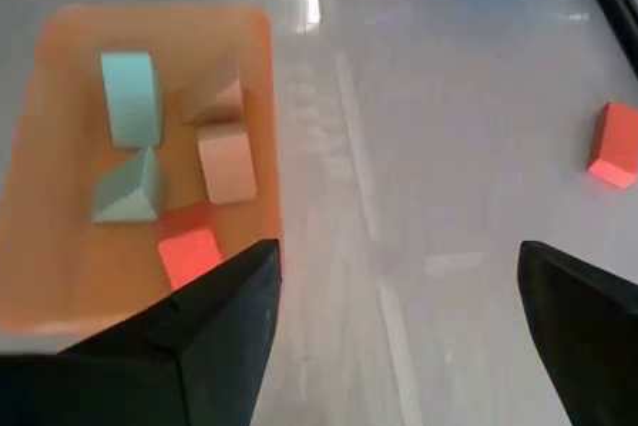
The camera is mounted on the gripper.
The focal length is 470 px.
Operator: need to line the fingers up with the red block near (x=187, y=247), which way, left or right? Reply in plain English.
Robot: Left, no doubt.
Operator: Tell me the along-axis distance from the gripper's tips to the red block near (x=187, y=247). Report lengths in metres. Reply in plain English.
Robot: Roughly 0.127 m ahead of the tips.
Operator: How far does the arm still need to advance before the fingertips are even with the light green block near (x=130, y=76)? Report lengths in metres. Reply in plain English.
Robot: Approximately 0.198 m.
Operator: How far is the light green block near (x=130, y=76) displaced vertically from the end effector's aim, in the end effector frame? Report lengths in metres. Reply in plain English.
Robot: 0.022 m up relative to the gripper axis.
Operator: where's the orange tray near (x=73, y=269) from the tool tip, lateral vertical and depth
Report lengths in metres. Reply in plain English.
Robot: I'd say 0.168 m left, 0.078 m down and 0.133 m forward.
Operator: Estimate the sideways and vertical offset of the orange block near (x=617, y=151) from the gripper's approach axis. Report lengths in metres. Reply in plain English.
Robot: The in-plane displacement from the gripper axis to the orange block near (x=617, y=151) amounts to 0.178 m right and 0.033 m down.
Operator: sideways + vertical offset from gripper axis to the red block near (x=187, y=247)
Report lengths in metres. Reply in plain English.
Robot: Aligning the claw with the red block near (x=187, y=247) in the gripper frame takes 0.099 m left and 0.060 m down.
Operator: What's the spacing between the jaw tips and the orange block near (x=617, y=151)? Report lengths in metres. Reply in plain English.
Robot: Around 0.286 m, I'd say.
